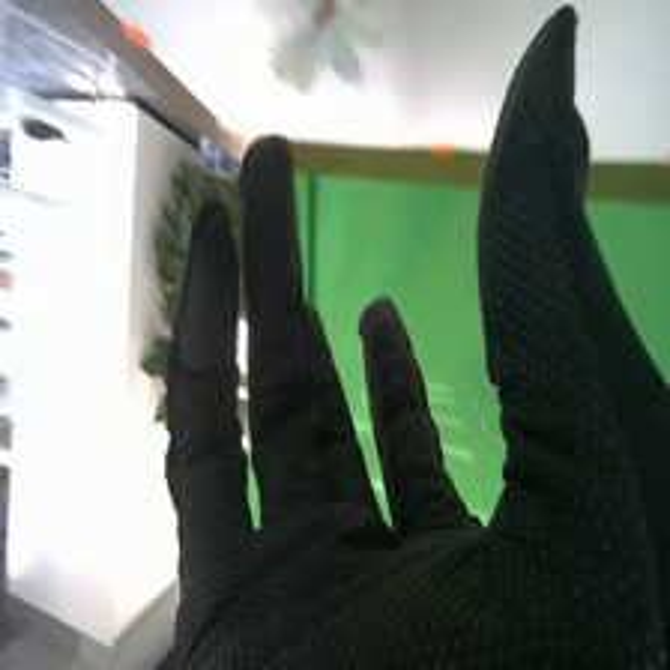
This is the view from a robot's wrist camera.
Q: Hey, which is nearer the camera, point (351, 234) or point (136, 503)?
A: Point (351, 234)
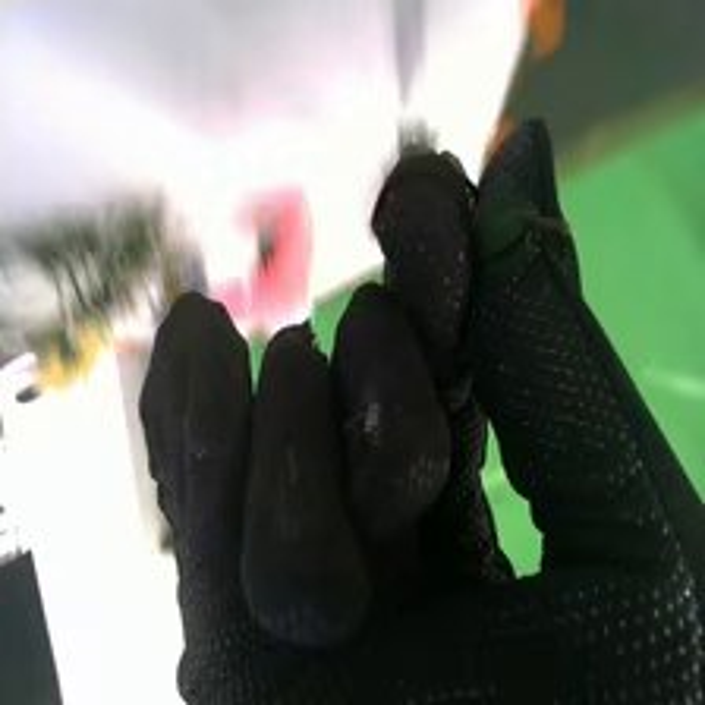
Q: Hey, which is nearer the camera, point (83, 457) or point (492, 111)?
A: Point (492, 111)
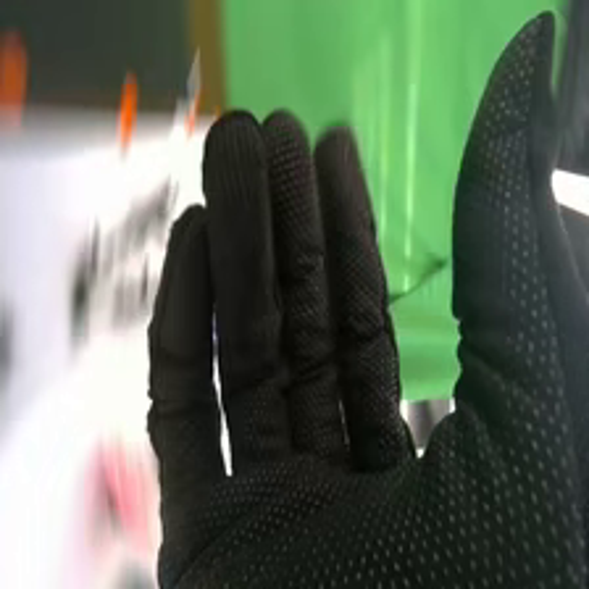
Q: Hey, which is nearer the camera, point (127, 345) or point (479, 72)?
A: Point (127, 345)
